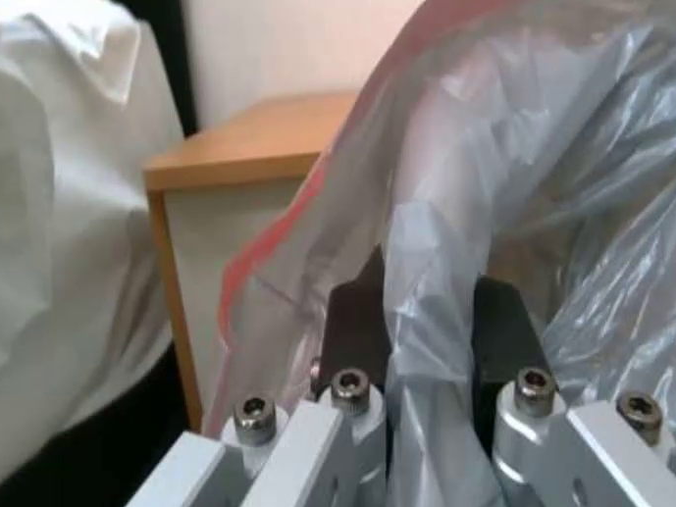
Okay, the bag near (636, 160) versus the surface at (129, 382): which one's closer to the camera? The bag near (636, 160).
How much distance separates the camera from the surface at (184, 125)? No need to be exact. 666 mm.
The bag near (636, 160) is how far from the surface at (129, 382)? No need to be exact. 414 mm.
If I'm looking through this camera, how far away is the surface at (603, 232)? No need to be exact. 141 mm.
How far would I have to move to get from the surface at (91, 203) to the surface at (161, 140) in a straight line? No need to be exact. 165 mm.
camera to the surface at (91, 203) distance pls
No need to be exact. 401 mm.
How far apart are the surface at (603, 232) and the surface at (136, 53) in real space, point to point? No need to be exact. 452 mm.
